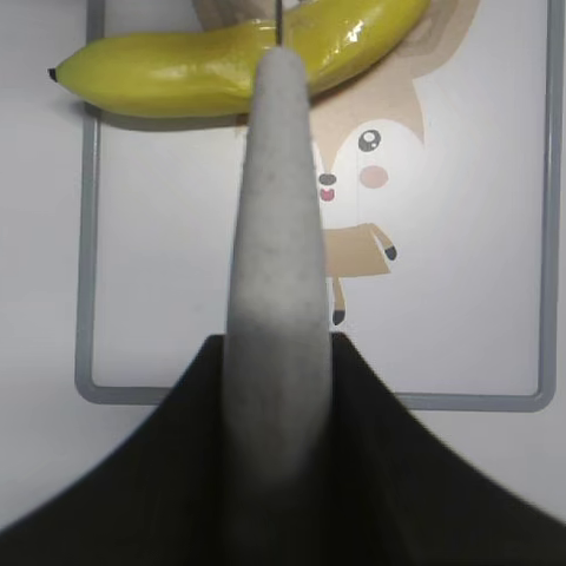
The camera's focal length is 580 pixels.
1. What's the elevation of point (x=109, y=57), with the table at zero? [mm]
It's 33 millimetres up.
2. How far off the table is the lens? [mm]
The camera is at 271 millimetres.
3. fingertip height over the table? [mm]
The drop is 150 millimetres.
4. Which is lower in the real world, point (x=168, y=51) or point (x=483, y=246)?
It's point (x=483, y=246).
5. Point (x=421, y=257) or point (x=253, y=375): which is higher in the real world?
Point (x=253, y=375) is higher.
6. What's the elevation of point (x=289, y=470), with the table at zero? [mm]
Its height is 187 millimetres.
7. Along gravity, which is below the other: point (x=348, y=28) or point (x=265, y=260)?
Point (x=348, y=28) is lower.
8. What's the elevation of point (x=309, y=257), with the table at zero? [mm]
Its height is 173 millimetres.
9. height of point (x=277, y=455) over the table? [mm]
Its height is 186 millimetres.
